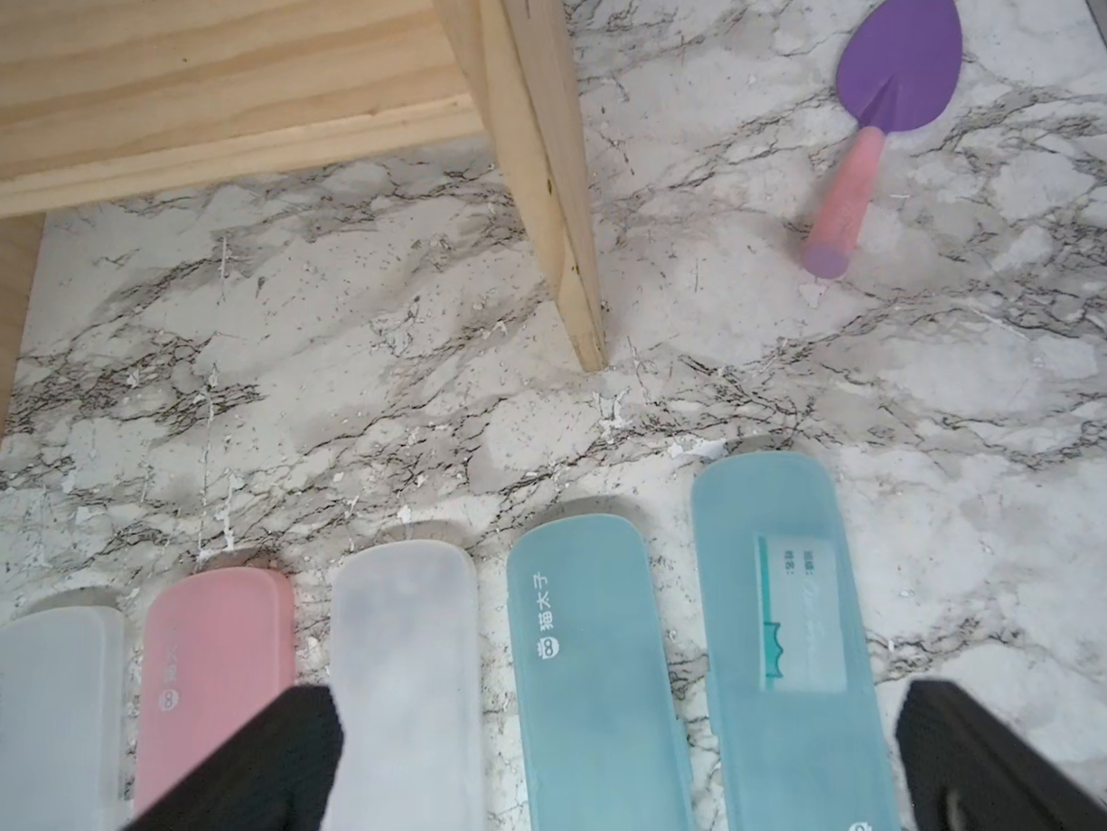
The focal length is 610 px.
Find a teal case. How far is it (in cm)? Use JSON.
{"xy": [605, 738], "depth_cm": 29.8}
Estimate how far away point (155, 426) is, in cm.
37.4
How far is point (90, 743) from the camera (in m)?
0.324
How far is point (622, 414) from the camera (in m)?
0.350
